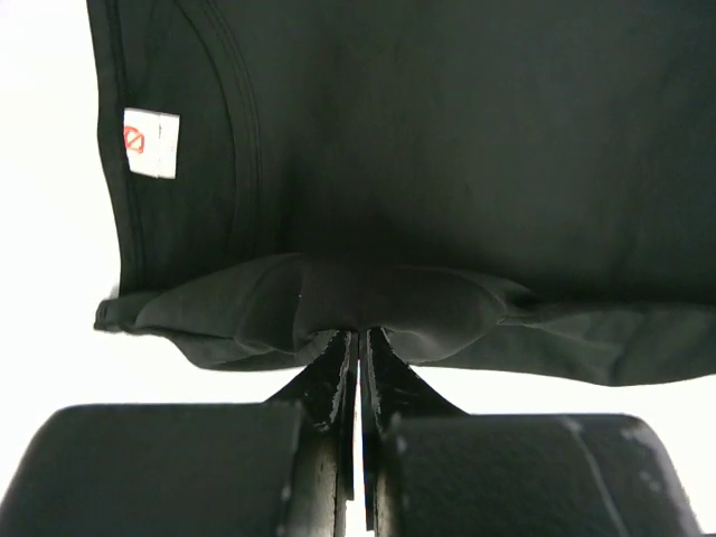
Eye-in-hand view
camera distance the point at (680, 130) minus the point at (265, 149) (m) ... 0.059
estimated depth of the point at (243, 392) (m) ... 0.279
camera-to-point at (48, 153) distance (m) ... 0.213
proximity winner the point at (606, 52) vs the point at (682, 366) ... point at (606, 52)
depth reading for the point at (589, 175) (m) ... 0.285
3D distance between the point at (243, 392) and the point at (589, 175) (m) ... 0.264
